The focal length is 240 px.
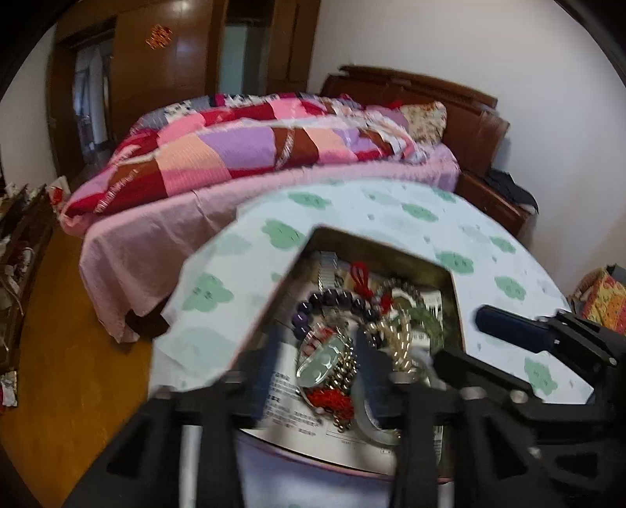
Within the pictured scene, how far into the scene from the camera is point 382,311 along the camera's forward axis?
0.214 m

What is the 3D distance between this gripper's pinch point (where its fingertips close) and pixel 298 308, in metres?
0.066

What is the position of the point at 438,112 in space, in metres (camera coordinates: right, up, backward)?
(0.851, 1.087, -1.240)

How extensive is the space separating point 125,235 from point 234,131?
1.613ft

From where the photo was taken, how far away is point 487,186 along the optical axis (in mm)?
1146

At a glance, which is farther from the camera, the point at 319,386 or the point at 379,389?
the point at 319,386

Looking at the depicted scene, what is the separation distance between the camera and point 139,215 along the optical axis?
53.0cm

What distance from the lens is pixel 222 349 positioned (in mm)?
168

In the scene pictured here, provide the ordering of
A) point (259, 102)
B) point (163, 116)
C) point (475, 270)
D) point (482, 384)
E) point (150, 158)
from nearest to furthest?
point (482, 384)
point (475, 270)
point (150, 158)
point (259, 102)
point (163, 116)

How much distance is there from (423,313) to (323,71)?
133.81 inches

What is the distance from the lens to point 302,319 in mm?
185

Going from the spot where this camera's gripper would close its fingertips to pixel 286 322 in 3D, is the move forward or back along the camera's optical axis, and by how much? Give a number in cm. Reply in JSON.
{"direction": "forward", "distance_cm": 6.5}

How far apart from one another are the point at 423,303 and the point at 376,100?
7.079ft

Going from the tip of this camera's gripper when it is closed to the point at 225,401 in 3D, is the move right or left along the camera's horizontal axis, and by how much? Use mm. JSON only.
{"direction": "left", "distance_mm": 30}

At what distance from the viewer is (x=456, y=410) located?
0.197 feet

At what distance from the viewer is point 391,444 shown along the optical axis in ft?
0.404

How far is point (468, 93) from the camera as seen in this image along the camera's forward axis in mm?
1091

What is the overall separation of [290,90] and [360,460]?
11.850 ft

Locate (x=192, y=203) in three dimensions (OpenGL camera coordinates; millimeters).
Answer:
(-354, 190, -610)

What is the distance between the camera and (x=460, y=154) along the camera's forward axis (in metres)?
1.272

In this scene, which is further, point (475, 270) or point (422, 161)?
point (422, 161)

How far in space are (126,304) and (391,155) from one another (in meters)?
1.301

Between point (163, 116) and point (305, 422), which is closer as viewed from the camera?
point (305, 422)

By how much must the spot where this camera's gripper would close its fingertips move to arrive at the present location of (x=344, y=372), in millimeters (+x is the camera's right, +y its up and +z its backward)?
(19, -31, -14)

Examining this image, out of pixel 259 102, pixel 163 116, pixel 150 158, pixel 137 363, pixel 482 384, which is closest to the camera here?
pixel 482 384

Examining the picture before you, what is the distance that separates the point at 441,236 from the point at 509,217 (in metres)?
1.188

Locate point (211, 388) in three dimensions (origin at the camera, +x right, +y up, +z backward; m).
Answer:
(-0.039, -0.044, -0.076)
